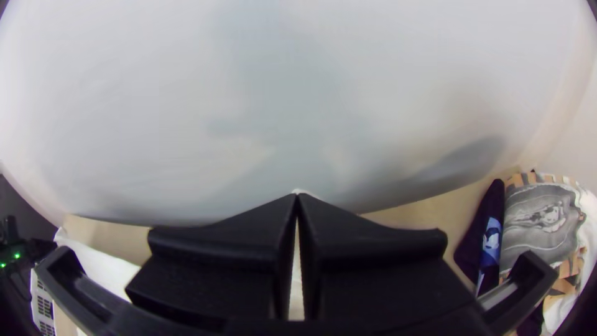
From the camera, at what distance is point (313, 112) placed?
207mm

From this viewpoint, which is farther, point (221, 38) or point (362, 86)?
point (362, 86)

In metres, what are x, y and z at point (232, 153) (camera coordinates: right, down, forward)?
(-0.074, 0.012, 0.233)

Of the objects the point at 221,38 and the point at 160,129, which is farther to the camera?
the point at 160,129

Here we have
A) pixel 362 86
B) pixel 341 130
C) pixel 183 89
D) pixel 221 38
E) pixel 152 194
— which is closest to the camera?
pixel 221 38

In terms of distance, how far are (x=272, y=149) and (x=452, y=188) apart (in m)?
0.354

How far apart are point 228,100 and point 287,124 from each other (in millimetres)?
63

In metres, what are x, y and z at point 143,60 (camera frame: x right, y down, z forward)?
(-0.134, -0.071, 0.138)

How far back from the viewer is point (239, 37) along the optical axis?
0.473ft

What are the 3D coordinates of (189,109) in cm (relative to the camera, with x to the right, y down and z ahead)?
(-10.4, -3.1, 18.3)

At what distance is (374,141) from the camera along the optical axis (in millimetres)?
248

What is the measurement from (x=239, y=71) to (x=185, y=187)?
0.193 metres

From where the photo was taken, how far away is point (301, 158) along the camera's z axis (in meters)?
0.252

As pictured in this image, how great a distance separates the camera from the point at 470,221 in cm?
22.8

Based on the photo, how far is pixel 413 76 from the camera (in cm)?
18.7

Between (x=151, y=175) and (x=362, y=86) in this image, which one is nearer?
(x=362, y=86)

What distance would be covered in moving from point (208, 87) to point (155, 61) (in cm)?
5.5

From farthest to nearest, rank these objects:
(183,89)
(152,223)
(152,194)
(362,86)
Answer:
(152,223) → (152,194) → (362,86) → (183,89)

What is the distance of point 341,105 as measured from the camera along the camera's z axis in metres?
0.205

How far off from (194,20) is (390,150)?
10.31 inches

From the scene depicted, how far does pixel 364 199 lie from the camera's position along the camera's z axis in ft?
1.051

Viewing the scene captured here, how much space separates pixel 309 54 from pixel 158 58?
0.128 metres

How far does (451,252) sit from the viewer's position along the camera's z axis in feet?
0.685
